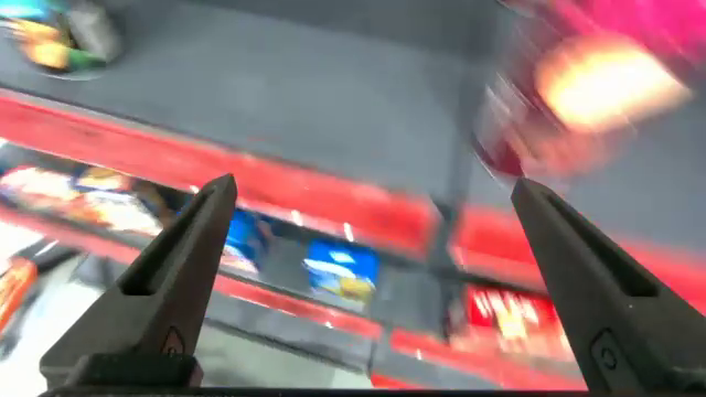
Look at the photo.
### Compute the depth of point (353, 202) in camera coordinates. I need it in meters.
0.243 meters

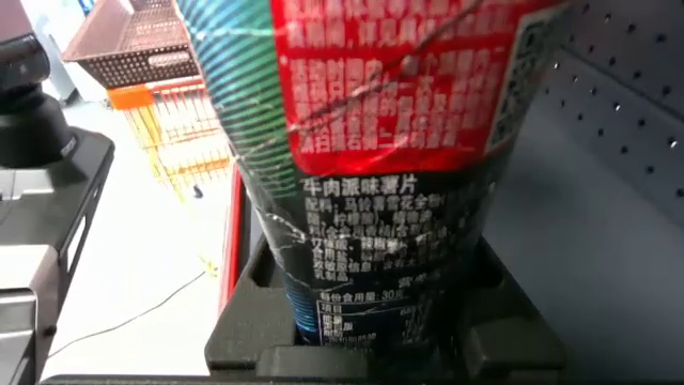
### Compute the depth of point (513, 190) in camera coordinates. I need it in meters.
0.282 meters

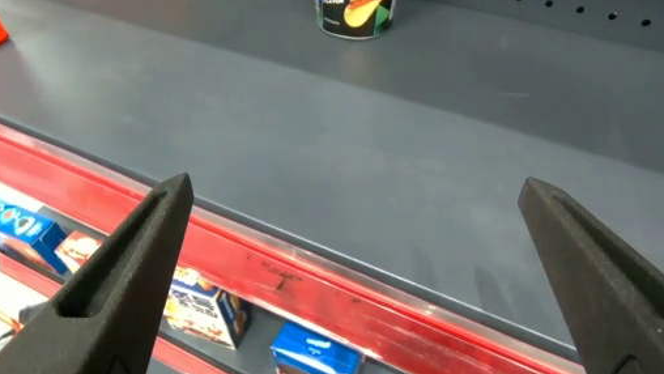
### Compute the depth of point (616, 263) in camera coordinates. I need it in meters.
0.091 meters

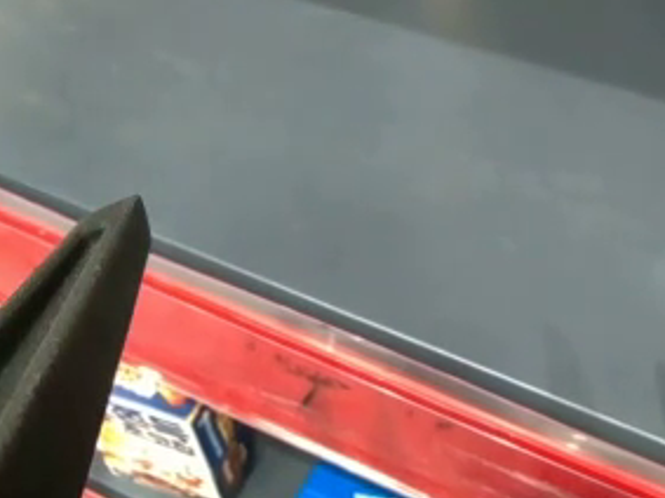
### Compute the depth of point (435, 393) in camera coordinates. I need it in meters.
0.216 meters

